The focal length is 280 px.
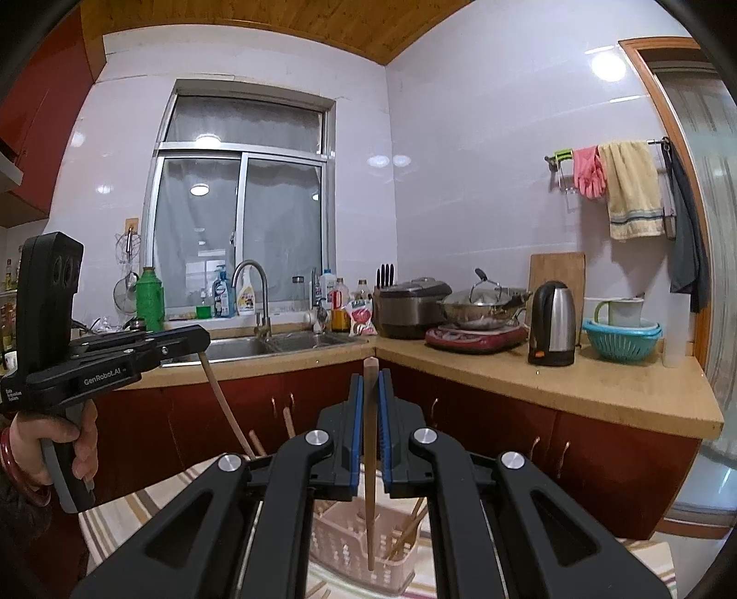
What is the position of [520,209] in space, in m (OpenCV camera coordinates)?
(0.672, -0.453, 1.078)

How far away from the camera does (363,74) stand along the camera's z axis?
1.640m

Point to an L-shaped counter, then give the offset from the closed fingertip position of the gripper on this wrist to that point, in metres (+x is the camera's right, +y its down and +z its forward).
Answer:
(599, 387), offset (0.517, 0.135, 0.336)

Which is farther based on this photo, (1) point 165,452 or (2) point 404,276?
(2) point 404,276

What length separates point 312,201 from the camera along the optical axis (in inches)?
67.93

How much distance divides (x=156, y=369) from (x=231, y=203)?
3.646 ft

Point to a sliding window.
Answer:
(240, 230)

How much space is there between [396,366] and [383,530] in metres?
0.709

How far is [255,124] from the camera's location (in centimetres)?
147.9

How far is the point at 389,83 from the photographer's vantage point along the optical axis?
173.3 centimetres

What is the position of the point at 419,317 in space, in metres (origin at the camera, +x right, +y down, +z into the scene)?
(0.201, 0.025, 1.139)

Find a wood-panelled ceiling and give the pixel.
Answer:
(322, 23)

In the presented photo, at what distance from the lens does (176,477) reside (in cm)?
45.8

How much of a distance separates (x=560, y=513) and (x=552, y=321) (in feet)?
2.440

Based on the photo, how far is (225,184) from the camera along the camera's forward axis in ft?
4.623

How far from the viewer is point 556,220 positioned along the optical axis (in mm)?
934

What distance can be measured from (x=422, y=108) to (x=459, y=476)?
79.20 inches

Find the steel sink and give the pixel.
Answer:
(258,346)

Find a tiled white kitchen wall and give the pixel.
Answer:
[460,161]

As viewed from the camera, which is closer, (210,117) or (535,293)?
(535,293)

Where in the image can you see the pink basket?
(363,543)

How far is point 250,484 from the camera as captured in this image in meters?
0.064
